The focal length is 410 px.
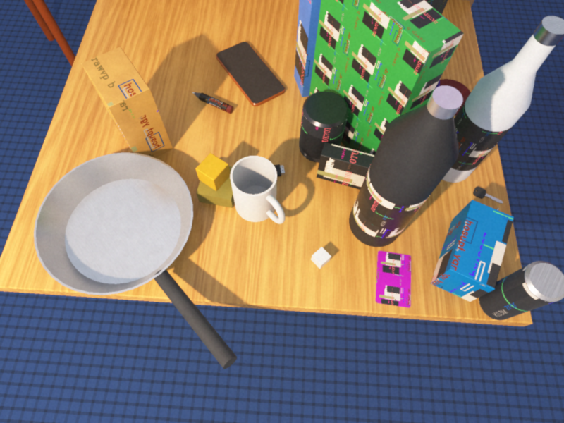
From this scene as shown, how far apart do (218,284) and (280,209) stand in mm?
154

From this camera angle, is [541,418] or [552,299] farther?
[541,418]

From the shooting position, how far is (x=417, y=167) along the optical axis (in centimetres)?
45.0

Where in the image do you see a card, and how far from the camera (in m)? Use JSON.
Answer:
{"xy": [393, 279], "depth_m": 0.642}

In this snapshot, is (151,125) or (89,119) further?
(89,119)

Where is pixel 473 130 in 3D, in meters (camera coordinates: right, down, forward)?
(0.283, -0.120, 0.599)

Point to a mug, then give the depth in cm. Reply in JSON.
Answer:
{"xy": [256, 182], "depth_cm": 69.3}

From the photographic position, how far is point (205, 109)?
0.776 m

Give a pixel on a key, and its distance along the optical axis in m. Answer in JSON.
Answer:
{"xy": [483, 194], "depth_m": 0.709}

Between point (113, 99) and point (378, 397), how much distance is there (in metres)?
1.018

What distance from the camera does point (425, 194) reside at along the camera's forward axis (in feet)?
1.657

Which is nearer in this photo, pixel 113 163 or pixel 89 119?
pixel 113 163

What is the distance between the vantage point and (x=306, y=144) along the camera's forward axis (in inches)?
27.33

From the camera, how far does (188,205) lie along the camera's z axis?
647 mm

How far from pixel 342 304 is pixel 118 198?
41.0cm

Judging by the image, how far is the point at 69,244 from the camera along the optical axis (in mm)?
649

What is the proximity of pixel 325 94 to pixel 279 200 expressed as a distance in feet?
0.627

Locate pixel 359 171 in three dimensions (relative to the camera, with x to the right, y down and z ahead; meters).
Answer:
(0.127, -0.065, 0.660)

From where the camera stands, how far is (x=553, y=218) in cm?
138.9

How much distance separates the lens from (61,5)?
69.59 inches

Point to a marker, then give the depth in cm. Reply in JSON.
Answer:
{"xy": [214, 102], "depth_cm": 76.6}
